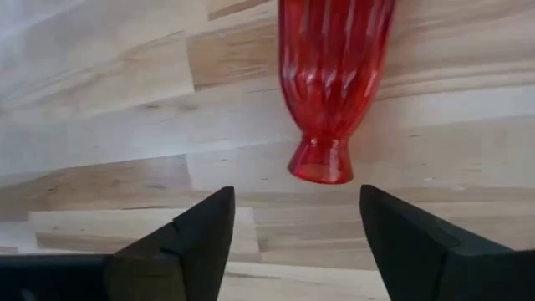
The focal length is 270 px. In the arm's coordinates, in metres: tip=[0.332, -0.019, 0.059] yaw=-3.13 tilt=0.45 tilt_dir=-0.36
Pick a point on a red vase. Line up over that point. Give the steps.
Red vase: at (333, 30)
Going straight down, the gripper lands at: (321, 175)
Gap right in the picture ~ 0.006 m
Gap up in the picture ~ 0.067 m
Picture right, in the arm's axes = (cos(yaw), sin(yaw)) = (cos(-3.13), sin(-3.13)) = (-1.000, -0.012)
Picture up, in the arm's axes = (-sin(yaw), cos(yaw)) = (0.012, -1.000)
Move = gap right * picture right + gap up * picture up = 0.006 * (-1.000, -0.012) + 0.067 * (0.012, -1.000) = (-0.005, -0.067) m
Goal = tip + move = (0.332, -0.019) + (-0.005, -0.067) = (0.327, -0.086) m
Length of the move = sqrt((-0.005)**2 + (-0.067)**2) = 0.067 m
Lined up already (within 0.02 m)? 0.067 >= 0.02, so no
